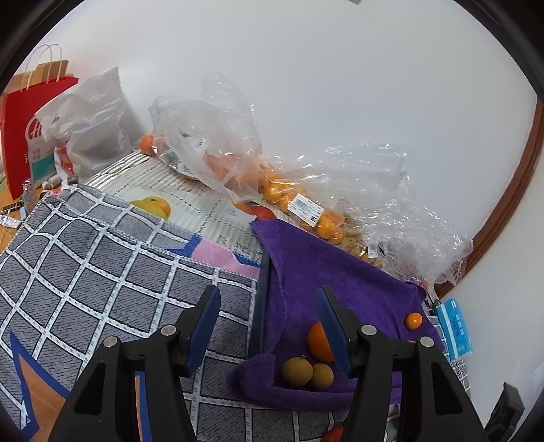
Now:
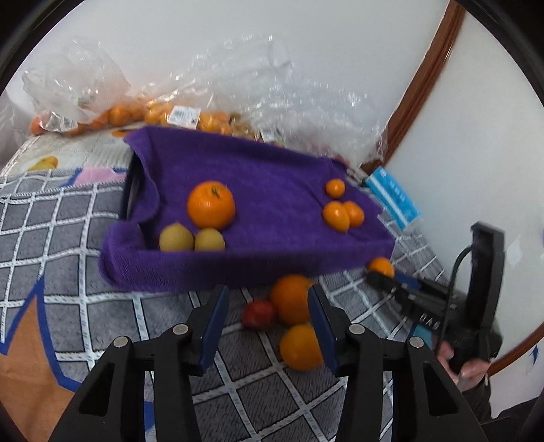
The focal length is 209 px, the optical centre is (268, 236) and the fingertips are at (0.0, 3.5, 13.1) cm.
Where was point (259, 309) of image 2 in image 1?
[337, 433]
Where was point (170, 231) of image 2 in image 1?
[296, 364]
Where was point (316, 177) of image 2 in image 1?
[401, 307]
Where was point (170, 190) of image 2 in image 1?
[291, 306]
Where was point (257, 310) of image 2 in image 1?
[336, 434]
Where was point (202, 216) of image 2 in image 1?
[320, 351]
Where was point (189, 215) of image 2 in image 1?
[307, 343]
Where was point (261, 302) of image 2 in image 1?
[340, 427]
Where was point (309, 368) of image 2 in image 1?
out of view
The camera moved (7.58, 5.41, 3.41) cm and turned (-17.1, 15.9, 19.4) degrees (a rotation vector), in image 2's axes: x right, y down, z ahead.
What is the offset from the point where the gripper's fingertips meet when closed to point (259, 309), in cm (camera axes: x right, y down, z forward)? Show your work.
Same point in image 1: (337, 433)
Lens distortion: too large to triangulate
Depth: about 13.4 cm
Right of the camera: about -0.6 cm
Down from the camera: about 4.9 cm
From the fingertips = (right, down, depth) - fingertips = (-0.6, 4.9, 13.4) - (0.0, 3.5, 13.1) = (-0.6, 1.4, 0.3) cm
Would the fingertips close on that exact spot? maybe
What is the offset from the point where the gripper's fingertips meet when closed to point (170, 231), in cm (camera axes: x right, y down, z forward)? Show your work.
Same point in image 1: (296, 364)
Lens distortion: too large to triangulate
Depth: about 13.5 cm
Right of the camera: about -6.8 cm
Down from the camera: about -0.4 cm
From the fingertips = (right, down, depth) - fingertips = (-6.8, -0.4, 13.5) - (0.0, 3.5, 13.1) = (-6.8, -3.9, 0.4) cm
Would the fingertips close on that exact spot? no
